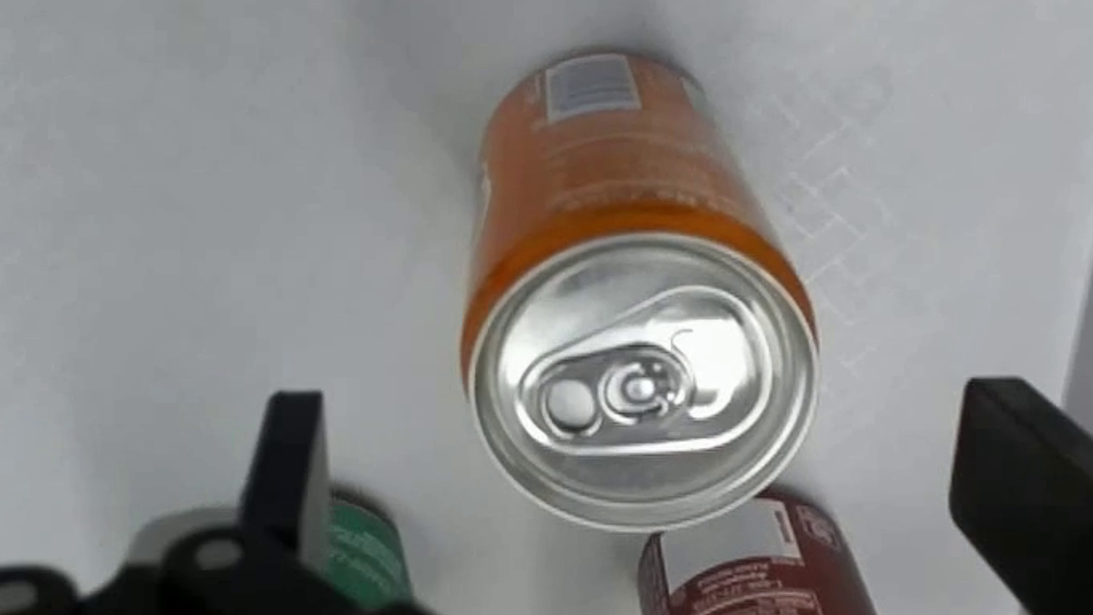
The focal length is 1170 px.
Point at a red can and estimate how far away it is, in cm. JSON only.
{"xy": [756, 607], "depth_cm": 26.7}
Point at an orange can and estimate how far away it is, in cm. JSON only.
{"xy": [636, 326], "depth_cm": 17.7}
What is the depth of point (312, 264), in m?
0.292
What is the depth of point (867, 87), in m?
0.263
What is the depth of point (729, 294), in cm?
17.3
